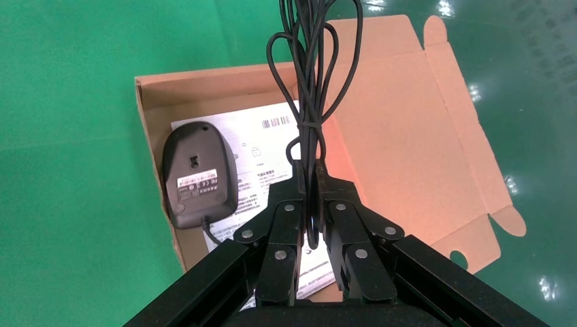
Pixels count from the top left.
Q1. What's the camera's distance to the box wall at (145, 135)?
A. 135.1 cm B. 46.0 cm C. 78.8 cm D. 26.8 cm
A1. D. 26.8 cm

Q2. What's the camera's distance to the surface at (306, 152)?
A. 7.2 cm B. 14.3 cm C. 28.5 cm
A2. B. 14.3 cm

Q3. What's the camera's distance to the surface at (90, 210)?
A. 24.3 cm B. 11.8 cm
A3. A. 24.3 cm

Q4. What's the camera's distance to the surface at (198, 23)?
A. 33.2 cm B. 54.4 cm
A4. A. 33.2 cm

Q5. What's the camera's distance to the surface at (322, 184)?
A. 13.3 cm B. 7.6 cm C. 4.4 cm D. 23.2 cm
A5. A. 13.3 cm

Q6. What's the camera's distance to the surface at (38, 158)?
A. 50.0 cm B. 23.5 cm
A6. B. 23.5 cm

